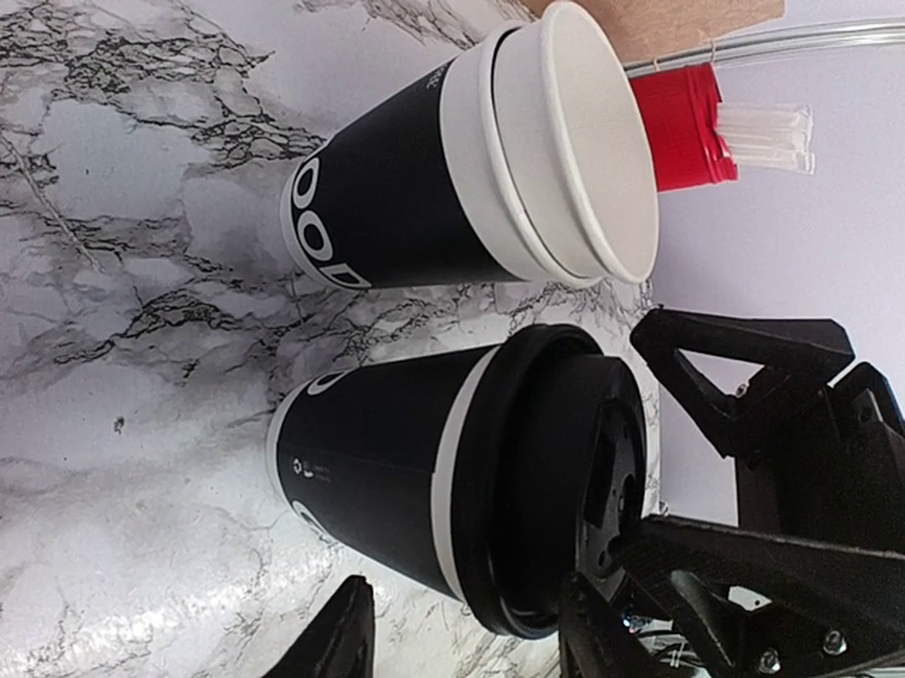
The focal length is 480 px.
Input: Please find the distance between the black cup near (478, 469) and the gripper's fingertips.
[A] 1.4 cm
[B] 2.9 cm
[C] 0.3 cm
[D] 0.6 cm
Output: [B]
